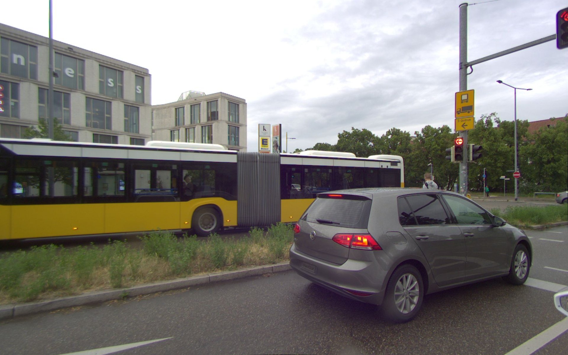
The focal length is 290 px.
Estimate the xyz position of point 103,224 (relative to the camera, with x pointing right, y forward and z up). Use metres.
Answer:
(-5.31, 8.45, -1.27)

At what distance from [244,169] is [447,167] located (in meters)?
59.4

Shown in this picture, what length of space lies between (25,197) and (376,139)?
60996 mm

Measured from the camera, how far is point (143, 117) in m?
38.4

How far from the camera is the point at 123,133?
3643 cm

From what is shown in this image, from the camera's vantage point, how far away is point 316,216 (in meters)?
3.65

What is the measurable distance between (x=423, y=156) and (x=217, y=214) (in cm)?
6550

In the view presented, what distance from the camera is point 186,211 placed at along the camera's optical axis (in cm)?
943

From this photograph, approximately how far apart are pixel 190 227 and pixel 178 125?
156 ft

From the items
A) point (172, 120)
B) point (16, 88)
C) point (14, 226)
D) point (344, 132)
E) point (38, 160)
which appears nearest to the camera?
point (14, 226)

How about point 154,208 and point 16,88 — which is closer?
point 154,208

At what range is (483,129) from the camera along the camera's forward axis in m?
48.6

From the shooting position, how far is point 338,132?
66084 millimetres

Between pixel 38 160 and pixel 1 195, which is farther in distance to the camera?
pixel 38 160

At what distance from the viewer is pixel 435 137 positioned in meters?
55.6

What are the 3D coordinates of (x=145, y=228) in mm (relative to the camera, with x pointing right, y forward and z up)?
(-4312, 8924, -1434)

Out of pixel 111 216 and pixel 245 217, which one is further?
pixel 245 217

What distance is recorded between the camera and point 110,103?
116ft

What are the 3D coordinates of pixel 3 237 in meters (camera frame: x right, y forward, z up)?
(-7.30, 7.54, -1.45)

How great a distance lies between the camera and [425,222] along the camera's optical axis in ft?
11.9

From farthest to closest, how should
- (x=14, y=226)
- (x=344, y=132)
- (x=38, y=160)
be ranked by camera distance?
(x=344, y=132), (x=38, y=160), (x=14, y=226)

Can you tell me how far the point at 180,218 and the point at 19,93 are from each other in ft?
102

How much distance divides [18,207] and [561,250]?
13.4 metres
